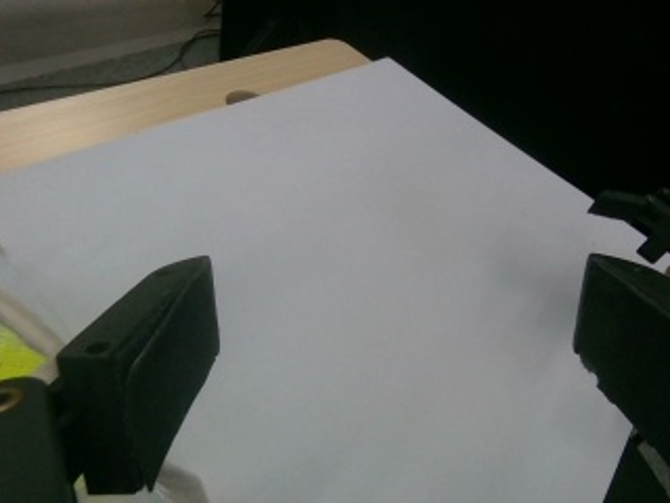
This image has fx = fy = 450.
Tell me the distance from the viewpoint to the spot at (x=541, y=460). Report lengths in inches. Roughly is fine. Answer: 13
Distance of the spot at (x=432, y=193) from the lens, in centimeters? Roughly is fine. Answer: 49
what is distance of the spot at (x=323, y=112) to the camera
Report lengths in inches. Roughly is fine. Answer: 21
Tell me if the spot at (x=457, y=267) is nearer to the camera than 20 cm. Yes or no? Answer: No.
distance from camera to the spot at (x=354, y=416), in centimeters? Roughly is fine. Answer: 31
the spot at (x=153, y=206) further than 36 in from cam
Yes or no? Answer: No.
